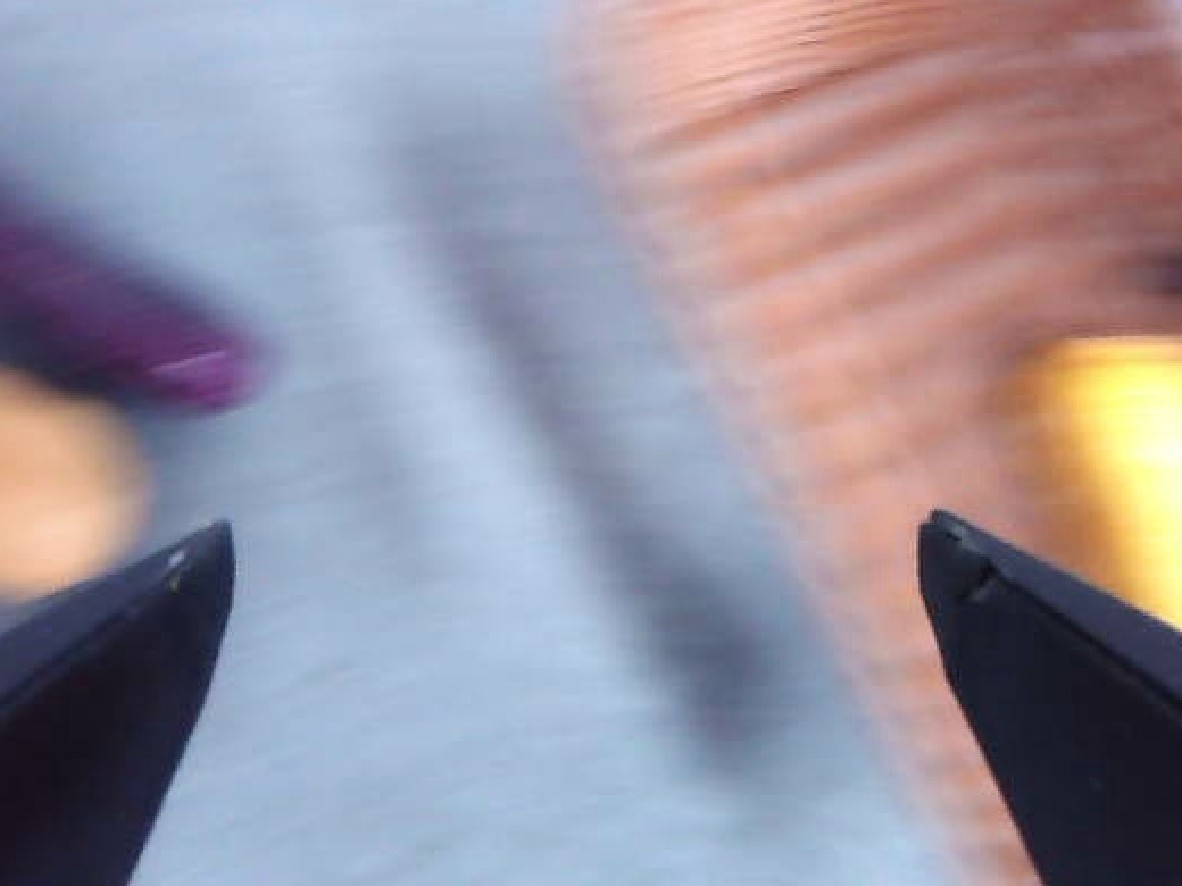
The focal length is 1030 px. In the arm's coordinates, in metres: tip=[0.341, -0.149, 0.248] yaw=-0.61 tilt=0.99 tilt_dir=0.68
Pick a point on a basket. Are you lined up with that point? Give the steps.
Basket: at (903, 253)
Where the gripper would land, going straight down: (281, 818)
Gap right in the picture ≈ 0.185 m
Gap up in the picture ≈ 0.191 m
Picture right, in the arm's axes = (cos(yaw), sin(yaw)) = (cos(-0.61), sin(-0.61)) = (0.820, -0.573)
Picture up, in the arm's axes = (-sin(yaw), cos(yaw)) = (0.573, 0.820)
Move = gap right × picture right + gap up × picture up = 0.185 × (0.820, -0.573) + 0.191 × (0.573, 0.820) = (0.261, 0.051) m
Goal = tip + move = (0.341, -0.149) + (0.261, 0.051) = (0.602, -0.098) m
Length of the move = √(0.261² + 0.051²) = 0.266 m
Lined up (within 0.02 m)? 0.266 ≥ 0.02, so no
